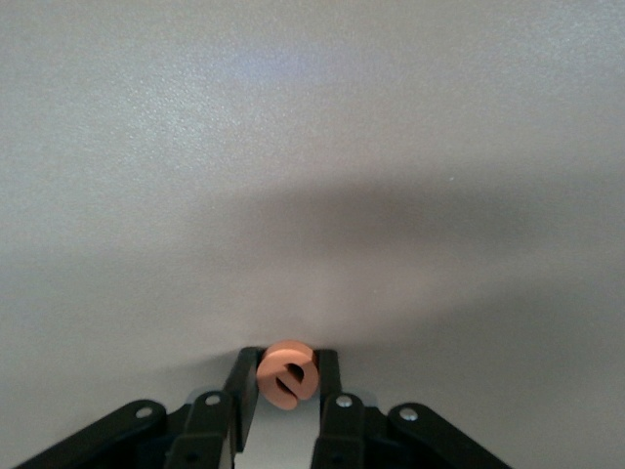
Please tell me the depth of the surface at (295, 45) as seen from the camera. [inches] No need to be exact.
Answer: ~5 inches.
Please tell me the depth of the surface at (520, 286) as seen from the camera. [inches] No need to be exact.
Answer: ~6 inches.
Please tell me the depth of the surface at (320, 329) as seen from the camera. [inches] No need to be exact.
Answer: ~6 inches.
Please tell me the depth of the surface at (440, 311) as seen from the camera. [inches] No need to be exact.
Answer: ~6 inches.
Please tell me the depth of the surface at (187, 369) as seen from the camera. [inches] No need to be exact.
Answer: ~6 inches.
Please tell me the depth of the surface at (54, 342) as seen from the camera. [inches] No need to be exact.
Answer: ~6 inches.
